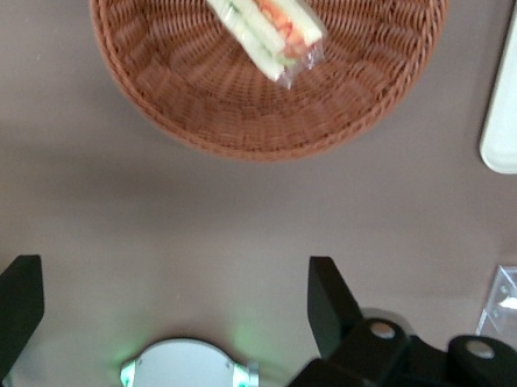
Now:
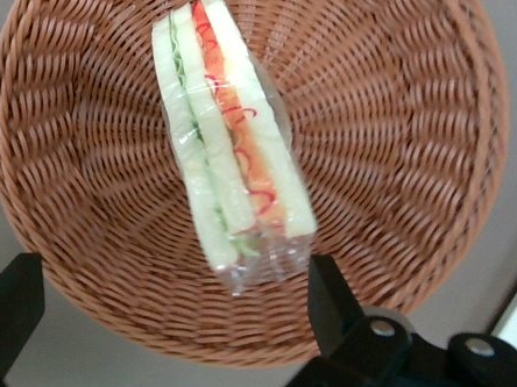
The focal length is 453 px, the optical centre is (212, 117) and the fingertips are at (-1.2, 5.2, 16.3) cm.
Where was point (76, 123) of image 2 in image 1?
[155, 40]
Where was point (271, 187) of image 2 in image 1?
[287, 20]
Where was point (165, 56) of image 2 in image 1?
out of view
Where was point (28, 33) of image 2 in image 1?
out of view
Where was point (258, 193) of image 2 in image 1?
[282, 27]
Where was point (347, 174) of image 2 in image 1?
out of view
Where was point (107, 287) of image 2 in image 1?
[219, 135]
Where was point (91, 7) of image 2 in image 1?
out of view
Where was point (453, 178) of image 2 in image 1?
out of view
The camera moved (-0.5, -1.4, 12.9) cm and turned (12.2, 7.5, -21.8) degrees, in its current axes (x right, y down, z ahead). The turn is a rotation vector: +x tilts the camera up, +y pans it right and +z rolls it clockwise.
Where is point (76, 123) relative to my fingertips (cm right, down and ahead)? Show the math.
Match in image 1: (155, 40)
Lens distortion: small
With the camera's turn undone = (155, 40) rotated by (-12.2, -7.5, 21.8) degrees = (111, 108)
Parallax in x = 111 - 76 = 35 px
Pixels from centre = 111 - 212 = -101 px
Depth = (focal length * move right - pixels from centre * move ahead) / parallax = (453 * (-0.5) - (-101) * 12.9) / 35 = (-226.5 - (-1302.9)) / 35 = 1076.4 / 35 = 30.8 cm
Right of the camera = (x - centre x) * depth / focal length = (76 - 212) * 30.8 / 453 = -9.2 cm
Down from the camera = (y - centre y) * depth / focal length = (123 - 117) * 30.8 / 453 = 0.4 cm
From the fingertips = (right, down, depth) - fingertips = (-9.2, 0.4, 30.8) - (-1.2, 5.2, 16.3) = (-8.0, -4.8, 14.5) cm
If I closed now, would that point be between the fingertips? no
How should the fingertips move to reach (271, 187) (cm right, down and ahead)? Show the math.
Match in image 1: (287, 20)
Lens distortion: small
With the camera's turn undone = (287, 20) rotated by (-12.2, -7.5, 21.8) degrees = (239, 139)
Parallax in y = 139 - 187 = -48 px
Pixels from centre = 139 - 117 = 22 px
Depth = (focal length * move down - pixels from centre * move ahead) / parallax = (453 * (-1.4) - 22 * 12.9) / (-48) = (-634.2 - 283.8) / (-48) = -918 / (-48) = 19.1 cm
Right of the camera = (x - centre x) * depth / focal length = (271 - 212) * 19.1 / 453 = 2.5 cm
Down from the camera = (y - centre y) * depth / focal length = (187 - 117) * 19.1 / 453 = 3.0 cm
From the fingertips = (right, down, depth) - fingertips = (2.5, 3.0, 19.1) - (-1.2, 5.2, 16.3) = (3.7, -2.2, 2.8) cm
If I closed now, would that point be between the fingertips? no
